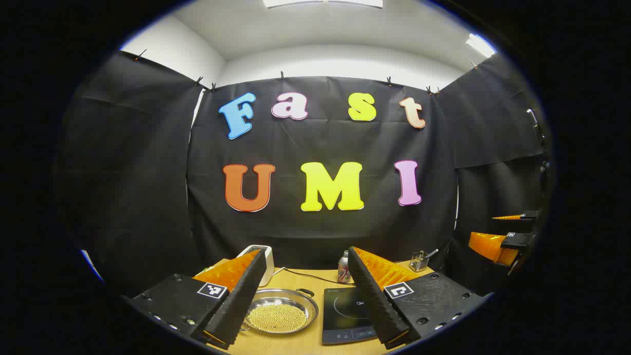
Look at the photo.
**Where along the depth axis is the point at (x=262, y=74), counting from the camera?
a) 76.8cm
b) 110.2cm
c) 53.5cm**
b

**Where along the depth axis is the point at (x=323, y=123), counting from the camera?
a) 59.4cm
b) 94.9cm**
b

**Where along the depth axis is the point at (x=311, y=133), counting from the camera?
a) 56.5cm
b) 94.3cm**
b

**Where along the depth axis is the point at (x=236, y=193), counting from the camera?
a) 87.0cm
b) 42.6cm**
a

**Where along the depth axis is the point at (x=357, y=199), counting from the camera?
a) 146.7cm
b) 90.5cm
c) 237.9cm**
b

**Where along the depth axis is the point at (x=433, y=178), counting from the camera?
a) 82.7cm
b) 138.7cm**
a

